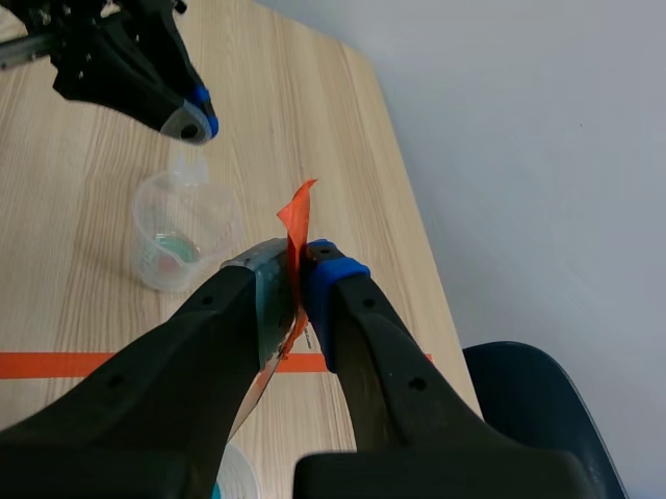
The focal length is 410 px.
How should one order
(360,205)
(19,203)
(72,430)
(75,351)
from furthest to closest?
(360,205), (19,203), (75,351), (72,430)

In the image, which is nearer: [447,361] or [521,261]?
[447,361]

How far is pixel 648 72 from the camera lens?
694 millimetres

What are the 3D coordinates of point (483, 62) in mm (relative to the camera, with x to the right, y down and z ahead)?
(281, -359, 786)

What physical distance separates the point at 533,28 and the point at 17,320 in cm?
85.2

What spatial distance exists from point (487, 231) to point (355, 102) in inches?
19.57

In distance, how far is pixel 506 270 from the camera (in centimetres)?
108.2

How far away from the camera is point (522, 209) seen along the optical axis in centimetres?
95.1

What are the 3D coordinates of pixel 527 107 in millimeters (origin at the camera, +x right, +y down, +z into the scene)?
(376, -279, 807)

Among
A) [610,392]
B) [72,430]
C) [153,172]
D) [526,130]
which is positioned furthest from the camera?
[610,392]

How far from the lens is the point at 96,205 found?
40.1cm

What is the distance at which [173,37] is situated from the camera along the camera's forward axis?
25.4 centimetres

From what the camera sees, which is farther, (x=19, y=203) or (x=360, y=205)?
(x=360, y=205)

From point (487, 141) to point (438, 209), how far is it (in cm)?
21.9

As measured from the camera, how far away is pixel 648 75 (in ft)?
2.29

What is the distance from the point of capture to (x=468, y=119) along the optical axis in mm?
867

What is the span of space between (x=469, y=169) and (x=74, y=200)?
0.80 m

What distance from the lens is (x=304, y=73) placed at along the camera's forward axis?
711mm

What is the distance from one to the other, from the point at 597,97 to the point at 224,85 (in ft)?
2.19

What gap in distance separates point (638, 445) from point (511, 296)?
0.76m

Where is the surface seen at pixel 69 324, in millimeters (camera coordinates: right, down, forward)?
(-226, 65, 337)

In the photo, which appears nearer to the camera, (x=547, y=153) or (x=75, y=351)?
(x=75, y=351)

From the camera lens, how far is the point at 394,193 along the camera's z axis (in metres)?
0.68
